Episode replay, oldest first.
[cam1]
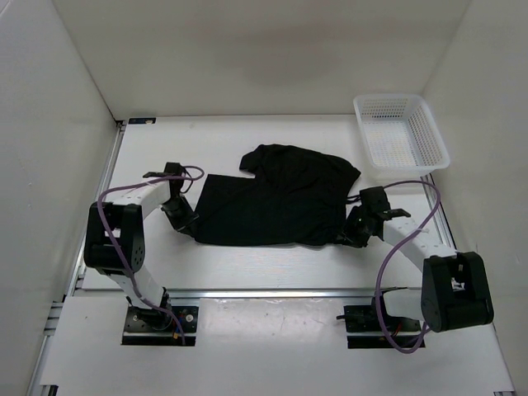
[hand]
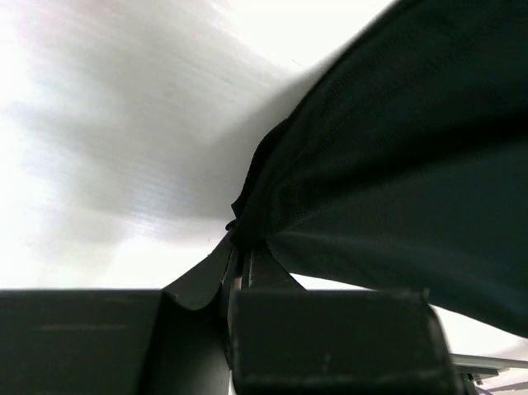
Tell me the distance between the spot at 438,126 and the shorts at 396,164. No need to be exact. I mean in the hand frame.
~2 cm

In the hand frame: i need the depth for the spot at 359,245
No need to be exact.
~18 cm

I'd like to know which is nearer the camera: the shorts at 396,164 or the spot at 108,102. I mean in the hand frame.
The spot at 108,102

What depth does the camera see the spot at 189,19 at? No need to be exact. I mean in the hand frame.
~9 cm

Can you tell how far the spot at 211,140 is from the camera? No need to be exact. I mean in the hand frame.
~12 cm

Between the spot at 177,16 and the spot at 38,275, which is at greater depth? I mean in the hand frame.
The spot at 38,275

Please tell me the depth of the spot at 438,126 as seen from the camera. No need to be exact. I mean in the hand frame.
~12 cm

